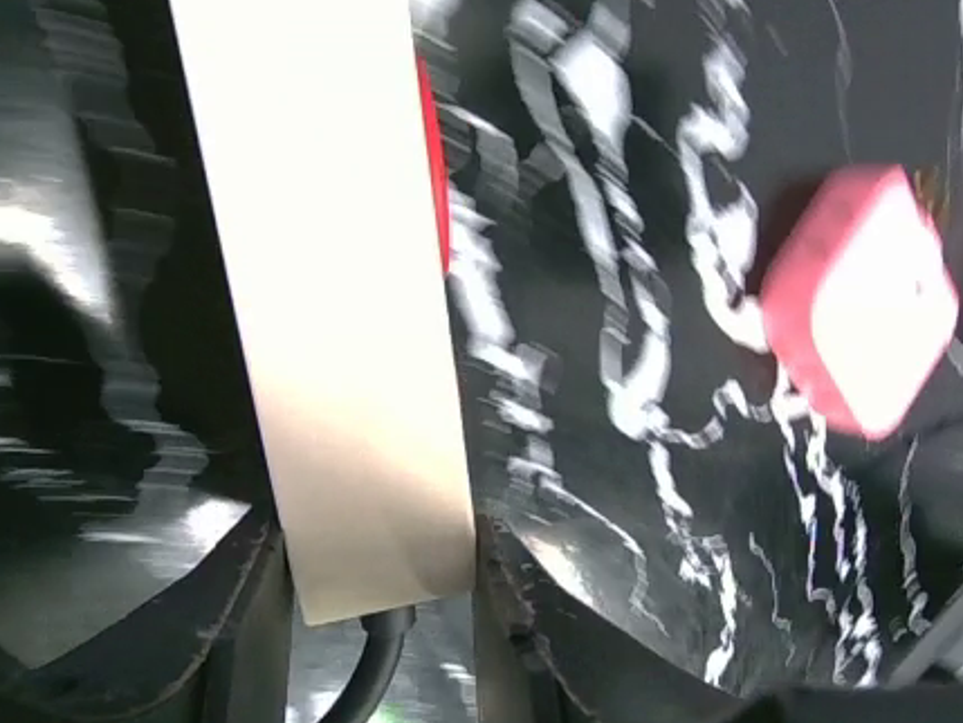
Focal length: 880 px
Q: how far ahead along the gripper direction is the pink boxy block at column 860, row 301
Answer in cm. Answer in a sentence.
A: The forward distance from the fingertips along the approach axis to the pink boxy block at column 860, row 301 is 9.5 cm.
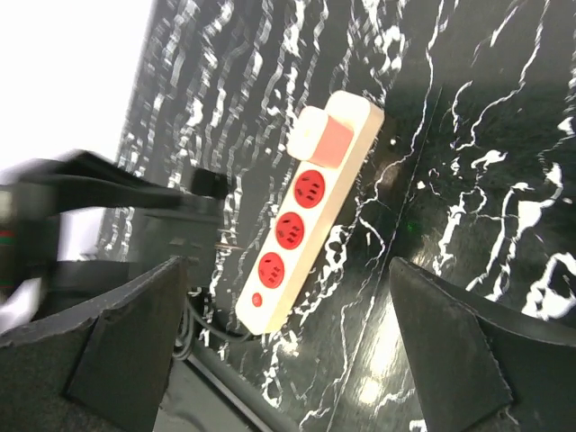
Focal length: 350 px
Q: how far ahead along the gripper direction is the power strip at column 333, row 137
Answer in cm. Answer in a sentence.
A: The forward distance from the fingertips along the approach axis to the power strip at column 333, row 137 is 15.5 cm.
